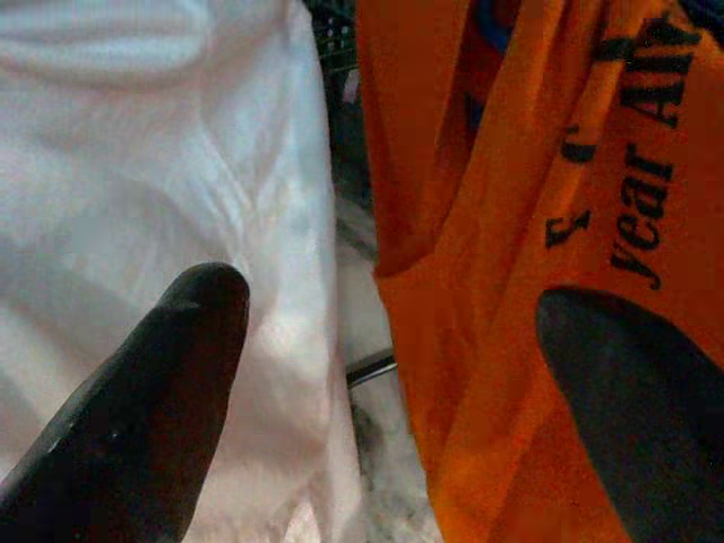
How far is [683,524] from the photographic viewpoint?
0.201 ft

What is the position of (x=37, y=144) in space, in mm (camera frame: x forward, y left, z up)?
(131, 94, 36)

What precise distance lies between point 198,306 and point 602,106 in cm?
15.5

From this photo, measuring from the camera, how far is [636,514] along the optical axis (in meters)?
0.070

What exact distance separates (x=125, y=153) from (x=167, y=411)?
0.126 m

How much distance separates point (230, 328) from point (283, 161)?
0.186m

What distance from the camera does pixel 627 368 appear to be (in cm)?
7.2

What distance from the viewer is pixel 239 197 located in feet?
0.728

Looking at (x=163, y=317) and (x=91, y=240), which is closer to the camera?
(x=163, y=317)

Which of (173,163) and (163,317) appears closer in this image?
(163,317)

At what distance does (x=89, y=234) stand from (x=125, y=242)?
0.037ft

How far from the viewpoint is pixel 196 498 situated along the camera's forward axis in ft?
0.251

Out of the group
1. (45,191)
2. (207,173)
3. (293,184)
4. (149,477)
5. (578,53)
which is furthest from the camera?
(293,184)

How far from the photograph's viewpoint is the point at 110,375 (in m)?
0.064

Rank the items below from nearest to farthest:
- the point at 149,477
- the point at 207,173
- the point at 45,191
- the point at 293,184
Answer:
the point at 149,477
the point at 45,191
the point at 207,173
the point at 293,184

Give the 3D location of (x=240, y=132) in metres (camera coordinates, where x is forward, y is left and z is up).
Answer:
(0.222, 0.061, 0.066)

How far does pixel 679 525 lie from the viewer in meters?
0.062

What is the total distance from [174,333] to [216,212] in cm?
14.3

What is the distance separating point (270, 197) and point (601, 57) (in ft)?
0.539

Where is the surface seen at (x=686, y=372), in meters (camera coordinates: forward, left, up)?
(0.065, -0.045, -0.015)

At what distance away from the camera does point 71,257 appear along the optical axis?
0.433 ft

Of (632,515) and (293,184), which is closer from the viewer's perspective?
(632,515)

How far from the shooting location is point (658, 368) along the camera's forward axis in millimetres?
66
